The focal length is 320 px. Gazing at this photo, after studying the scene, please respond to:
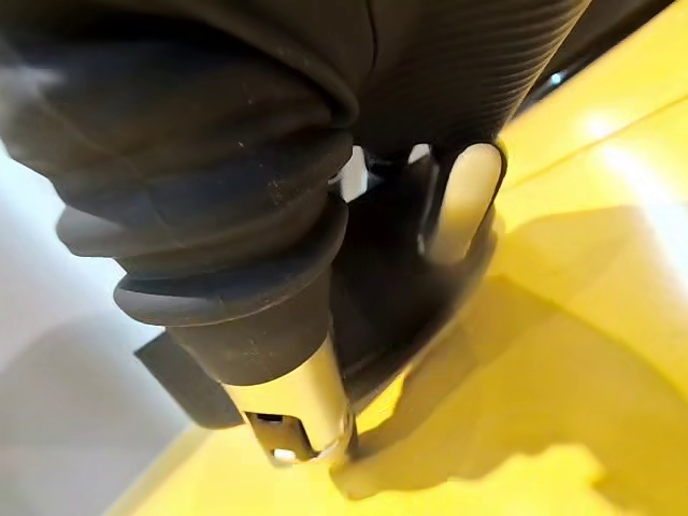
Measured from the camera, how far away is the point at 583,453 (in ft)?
0.356

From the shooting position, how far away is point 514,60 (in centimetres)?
6.3

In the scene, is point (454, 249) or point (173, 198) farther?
point (454, 249)

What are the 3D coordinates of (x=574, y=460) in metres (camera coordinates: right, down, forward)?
(0.080, 0.064, 0.108)

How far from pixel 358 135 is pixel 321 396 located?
7.1 cm

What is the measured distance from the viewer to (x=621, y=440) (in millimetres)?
105

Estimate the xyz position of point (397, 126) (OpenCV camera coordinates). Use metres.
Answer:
(0.016, -0.037, 0.084)

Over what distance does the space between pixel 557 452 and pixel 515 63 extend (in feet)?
0.402

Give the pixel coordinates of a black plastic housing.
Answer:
(173, 376)

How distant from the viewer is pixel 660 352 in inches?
4.56

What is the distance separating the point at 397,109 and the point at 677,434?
0.421ft

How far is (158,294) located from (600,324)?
6.37 inches

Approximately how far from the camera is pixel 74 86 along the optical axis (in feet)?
0.129

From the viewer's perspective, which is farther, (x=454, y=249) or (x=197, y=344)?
(x=454, y=249)

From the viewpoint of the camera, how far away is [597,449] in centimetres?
10.7

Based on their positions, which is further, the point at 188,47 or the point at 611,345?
the point at 611,345

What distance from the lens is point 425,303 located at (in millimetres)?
124

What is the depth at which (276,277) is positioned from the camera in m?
0.062
